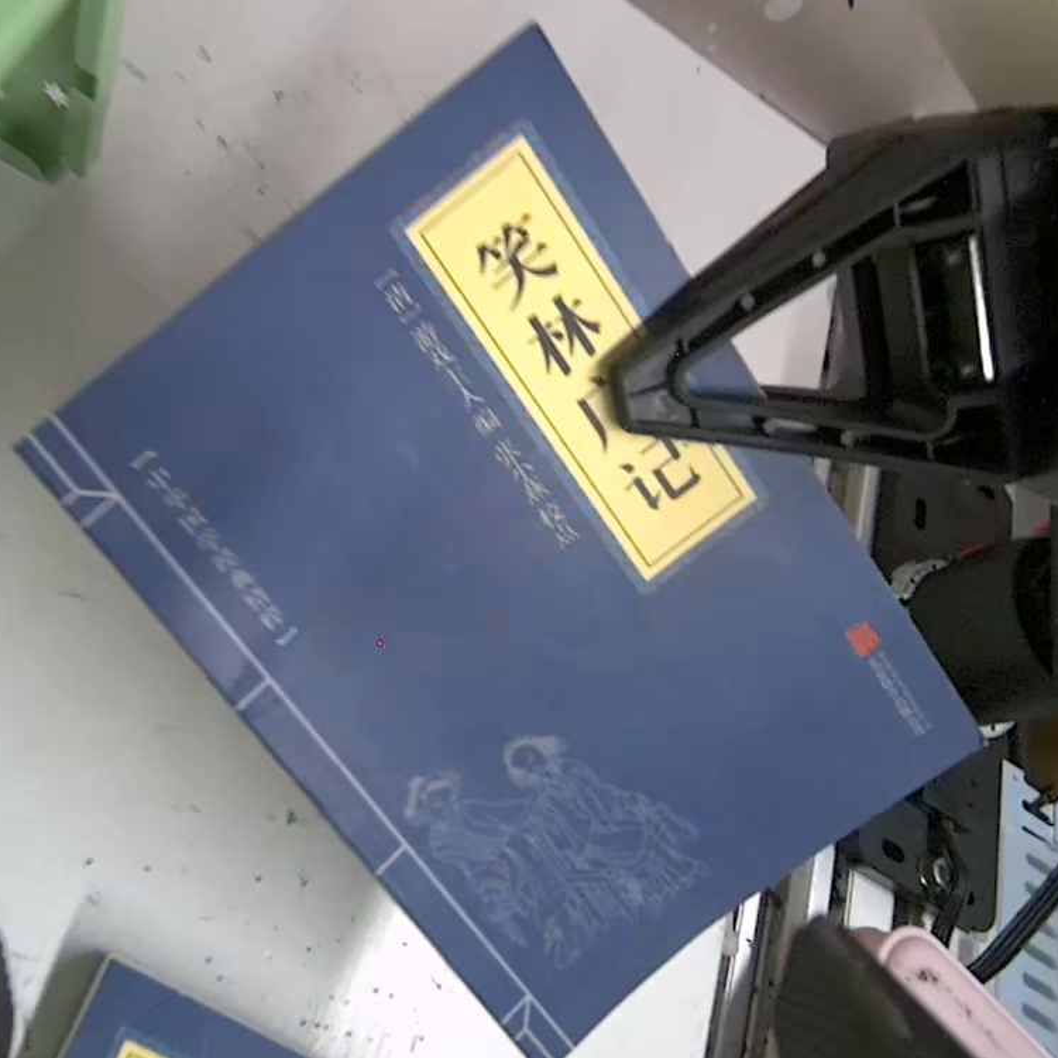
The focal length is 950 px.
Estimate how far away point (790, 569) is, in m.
0.212
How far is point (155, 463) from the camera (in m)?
0.193
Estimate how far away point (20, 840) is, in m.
0.265
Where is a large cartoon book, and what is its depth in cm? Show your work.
Pixel: (560, 642)
Opposite edges: (274, 236), (786, 871)
Apparent size = √((786 − 274)² + (871 − 236)²) = 816 px
Actual size ≈ 18.0 cm
Distance = focal length × actual size ÷ apparent size = 950 × 18.0 ÷ 816 = 21.0 cm
